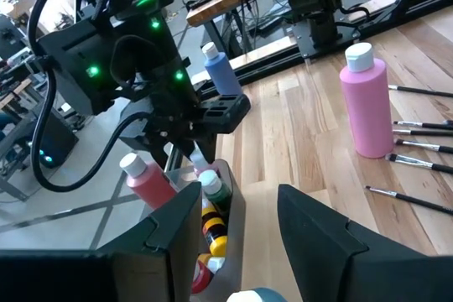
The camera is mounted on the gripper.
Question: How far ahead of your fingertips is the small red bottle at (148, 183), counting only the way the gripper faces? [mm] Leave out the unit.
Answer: 222

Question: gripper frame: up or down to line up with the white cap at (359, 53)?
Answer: up

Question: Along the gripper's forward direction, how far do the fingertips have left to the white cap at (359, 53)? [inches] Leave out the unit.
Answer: 8.8

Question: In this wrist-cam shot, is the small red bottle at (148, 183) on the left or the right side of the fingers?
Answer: left

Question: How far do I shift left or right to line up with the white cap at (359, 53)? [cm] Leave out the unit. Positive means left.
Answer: -14.8

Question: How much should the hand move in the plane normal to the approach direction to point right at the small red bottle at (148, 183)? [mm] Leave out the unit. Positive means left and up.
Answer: [99, -102]

